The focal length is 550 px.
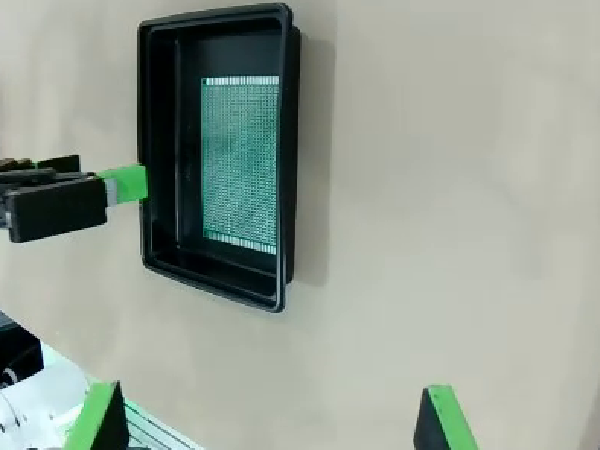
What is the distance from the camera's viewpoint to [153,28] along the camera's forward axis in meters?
0.366

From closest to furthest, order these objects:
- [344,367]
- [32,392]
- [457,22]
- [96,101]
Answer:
1. [457,22]
2. [344,367]
3. [96,101]
4. [32,392]

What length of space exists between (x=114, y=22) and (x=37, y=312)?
0.397m

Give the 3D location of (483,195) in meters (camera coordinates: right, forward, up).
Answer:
(0.097, 0.278, 0.016)

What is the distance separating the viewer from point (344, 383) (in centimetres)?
35.8

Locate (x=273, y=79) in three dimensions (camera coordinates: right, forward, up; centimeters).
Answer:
(-1.6, 34.4, 9.4)

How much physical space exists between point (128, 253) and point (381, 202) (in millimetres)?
266

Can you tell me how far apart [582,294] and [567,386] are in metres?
0.053

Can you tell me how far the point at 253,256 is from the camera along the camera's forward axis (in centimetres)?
38.4

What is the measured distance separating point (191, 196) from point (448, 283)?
0.683ft

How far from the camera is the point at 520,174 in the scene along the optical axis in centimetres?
26.3

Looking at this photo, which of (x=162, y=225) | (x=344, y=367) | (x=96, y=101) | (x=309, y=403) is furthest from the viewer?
(x=96, y=101)

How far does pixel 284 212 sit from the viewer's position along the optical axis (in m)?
0.329

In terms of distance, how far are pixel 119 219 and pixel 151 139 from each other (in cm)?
12.1

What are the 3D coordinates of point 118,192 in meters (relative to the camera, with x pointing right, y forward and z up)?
(-0.114, 0.330, 0.021)

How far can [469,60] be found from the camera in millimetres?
268

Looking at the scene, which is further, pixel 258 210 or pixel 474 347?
pixel 258 210

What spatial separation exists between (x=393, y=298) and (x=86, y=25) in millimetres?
371

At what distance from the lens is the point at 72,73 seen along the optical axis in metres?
0.488

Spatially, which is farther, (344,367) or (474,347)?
(344,367)

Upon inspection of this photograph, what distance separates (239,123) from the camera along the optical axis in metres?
0.369

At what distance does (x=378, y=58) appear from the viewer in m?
0.299
